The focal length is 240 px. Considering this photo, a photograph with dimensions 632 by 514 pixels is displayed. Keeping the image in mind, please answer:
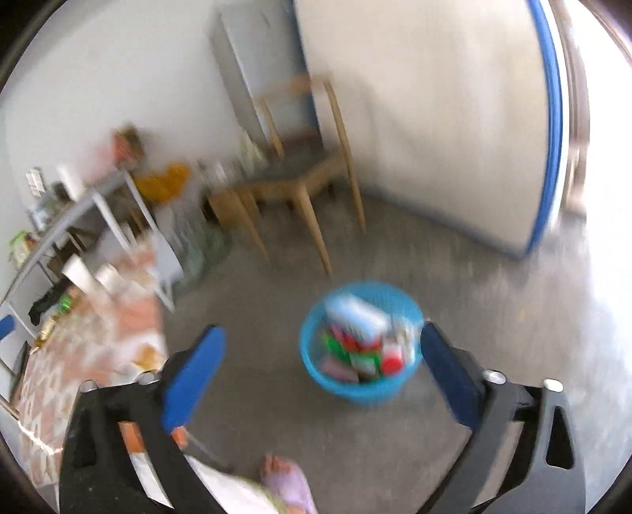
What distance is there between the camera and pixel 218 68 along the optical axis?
1.48m

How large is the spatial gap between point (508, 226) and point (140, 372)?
3.543 ft

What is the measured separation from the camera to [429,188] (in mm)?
987

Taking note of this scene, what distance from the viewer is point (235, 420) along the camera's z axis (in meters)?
0.56

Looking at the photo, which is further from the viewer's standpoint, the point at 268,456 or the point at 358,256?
the point at 358,256

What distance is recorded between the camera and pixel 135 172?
1.53 meters

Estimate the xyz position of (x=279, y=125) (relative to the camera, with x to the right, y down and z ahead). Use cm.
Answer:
(-30.2, -94.2, 150.8)

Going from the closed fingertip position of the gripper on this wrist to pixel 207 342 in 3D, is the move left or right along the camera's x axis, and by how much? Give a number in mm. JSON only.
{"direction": "left", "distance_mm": 51}

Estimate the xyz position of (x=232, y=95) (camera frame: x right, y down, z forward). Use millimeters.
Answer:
(-757, -1379, 1596)

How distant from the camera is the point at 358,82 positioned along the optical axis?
977mm

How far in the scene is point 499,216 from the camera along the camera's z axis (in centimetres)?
73.7

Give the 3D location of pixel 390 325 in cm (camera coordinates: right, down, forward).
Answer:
(13.6, 13.0, 46.1)

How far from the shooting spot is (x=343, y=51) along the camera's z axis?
0.92m

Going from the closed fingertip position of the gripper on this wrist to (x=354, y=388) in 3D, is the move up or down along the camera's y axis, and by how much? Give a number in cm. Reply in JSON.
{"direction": "down", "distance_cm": 19.0}

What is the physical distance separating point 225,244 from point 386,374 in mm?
1180

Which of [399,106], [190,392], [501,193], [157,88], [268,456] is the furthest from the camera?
[157,88]

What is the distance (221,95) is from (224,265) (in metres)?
1.57

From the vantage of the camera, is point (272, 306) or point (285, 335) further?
point (272, 306)

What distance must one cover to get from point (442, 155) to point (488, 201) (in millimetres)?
263

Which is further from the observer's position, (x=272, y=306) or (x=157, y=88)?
(x=157, y=88)

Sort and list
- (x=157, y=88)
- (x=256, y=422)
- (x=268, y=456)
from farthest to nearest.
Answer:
1. (x=157, y=88)
2. (x=256, y=422)
3. (x=268, y=456)

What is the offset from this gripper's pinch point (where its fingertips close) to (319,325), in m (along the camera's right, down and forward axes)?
(-0.007, 0.110, 0.401)

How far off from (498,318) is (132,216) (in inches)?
82.21

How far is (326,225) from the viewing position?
123.8cm

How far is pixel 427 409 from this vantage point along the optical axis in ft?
1.55

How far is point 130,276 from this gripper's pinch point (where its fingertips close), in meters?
0.48

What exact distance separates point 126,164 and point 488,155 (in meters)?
1.98
